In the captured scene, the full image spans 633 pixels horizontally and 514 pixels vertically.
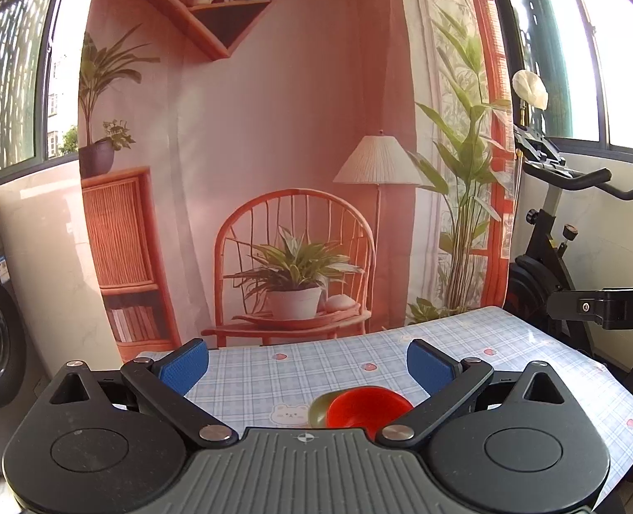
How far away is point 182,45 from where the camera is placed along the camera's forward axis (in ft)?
1.795

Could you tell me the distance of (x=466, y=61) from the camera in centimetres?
68.9

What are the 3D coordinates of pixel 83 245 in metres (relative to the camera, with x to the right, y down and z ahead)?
(-0.869, -0.051, 0.917)

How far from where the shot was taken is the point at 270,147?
0.666m

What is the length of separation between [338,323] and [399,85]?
65.1 centimetres

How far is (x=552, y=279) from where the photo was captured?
31.45 inches

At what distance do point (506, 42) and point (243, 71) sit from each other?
143.0cm

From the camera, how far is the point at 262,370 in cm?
56.2

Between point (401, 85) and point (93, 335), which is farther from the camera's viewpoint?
point (93, 335)

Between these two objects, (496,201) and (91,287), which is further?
(91,287)

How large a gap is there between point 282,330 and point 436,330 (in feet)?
1.294

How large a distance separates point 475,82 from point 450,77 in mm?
99

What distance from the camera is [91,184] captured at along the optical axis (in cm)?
59.1

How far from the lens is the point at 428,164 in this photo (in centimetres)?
75.5

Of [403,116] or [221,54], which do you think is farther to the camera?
[403,116]

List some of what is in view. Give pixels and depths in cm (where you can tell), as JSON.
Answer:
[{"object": "olive-green dish", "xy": [318, 410]}, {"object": "red bowl", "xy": [364, 406], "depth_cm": 38.7}, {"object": "printed room backdrop", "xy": [271, 153], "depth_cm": 67.0}, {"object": "exercise bike", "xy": [544, 235], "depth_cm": 83.4}, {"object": "checked tablecloth", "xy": [312, 369], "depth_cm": 56.5}]

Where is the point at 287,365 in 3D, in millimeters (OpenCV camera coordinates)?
(-56, 212, 577)

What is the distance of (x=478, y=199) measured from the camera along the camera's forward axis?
0.818 m
